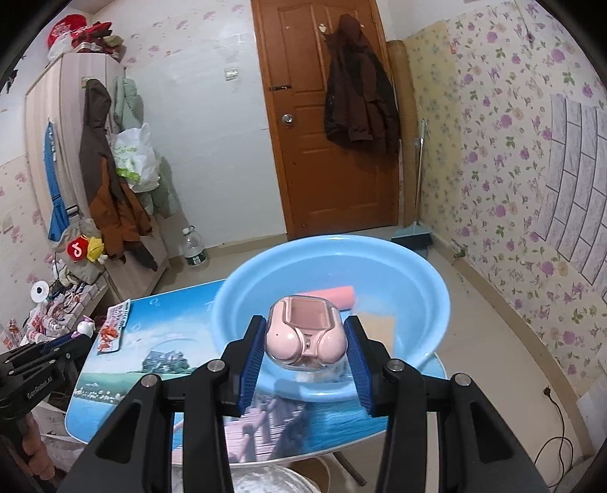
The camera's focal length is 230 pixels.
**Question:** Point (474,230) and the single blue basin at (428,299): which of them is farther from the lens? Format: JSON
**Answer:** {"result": "point (474,230)"}

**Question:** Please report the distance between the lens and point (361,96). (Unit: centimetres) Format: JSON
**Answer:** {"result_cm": 109.7}

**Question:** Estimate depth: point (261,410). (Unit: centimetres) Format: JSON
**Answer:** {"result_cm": 21.5}

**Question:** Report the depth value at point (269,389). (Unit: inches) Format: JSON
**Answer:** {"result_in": 5.8}

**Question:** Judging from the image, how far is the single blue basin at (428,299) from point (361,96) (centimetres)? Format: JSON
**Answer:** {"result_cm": 135.7}

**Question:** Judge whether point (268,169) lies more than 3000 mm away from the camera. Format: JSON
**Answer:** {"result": false}

